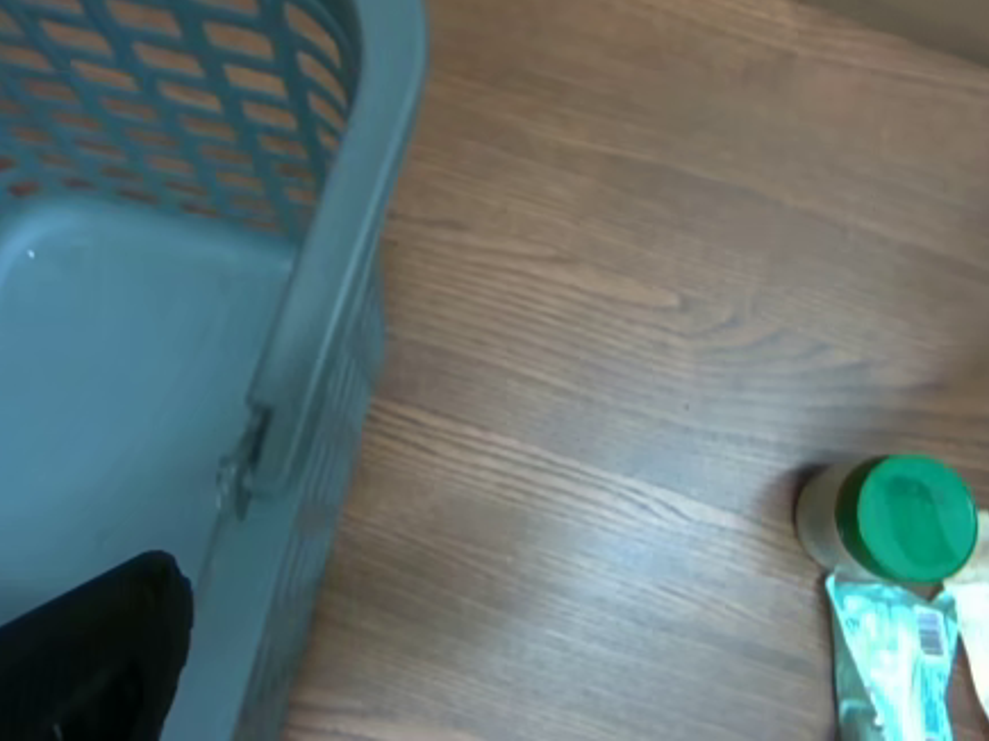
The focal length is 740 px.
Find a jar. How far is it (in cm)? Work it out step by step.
Pixel: (885, 510)
Opposite edges: (796, 519), (976, 519)
Size in the image = 976 - 796 = 180 px
Physical size ≈ 9.7 cm
Depth = focal length × physical size / size in the image = 740 × 9.7 / 180 = 39.9 cm
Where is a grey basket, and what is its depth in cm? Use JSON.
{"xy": [137, 85], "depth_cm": 30.2}
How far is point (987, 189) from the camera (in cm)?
52.8
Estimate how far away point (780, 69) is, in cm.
53.5
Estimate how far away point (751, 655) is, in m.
0.431
